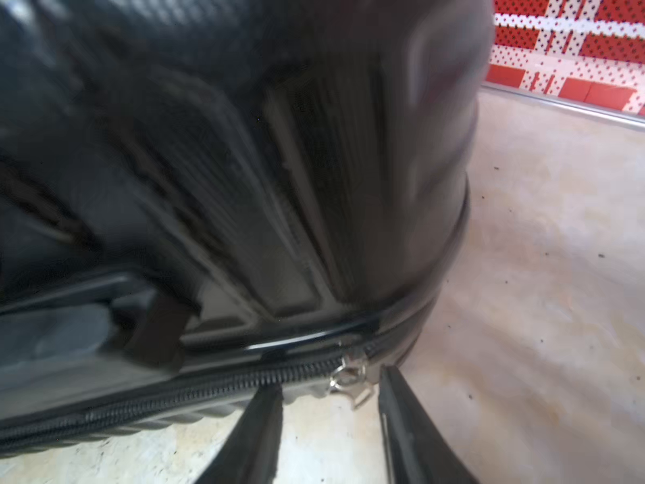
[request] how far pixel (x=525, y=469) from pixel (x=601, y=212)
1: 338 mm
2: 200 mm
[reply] 2
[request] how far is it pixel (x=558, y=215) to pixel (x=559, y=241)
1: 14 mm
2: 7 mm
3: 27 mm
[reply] 3
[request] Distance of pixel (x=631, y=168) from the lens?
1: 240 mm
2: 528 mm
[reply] 1
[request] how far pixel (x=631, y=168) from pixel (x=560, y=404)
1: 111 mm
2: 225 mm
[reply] 2
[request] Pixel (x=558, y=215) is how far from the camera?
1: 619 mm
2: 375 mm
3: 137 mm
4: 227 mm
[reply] 4
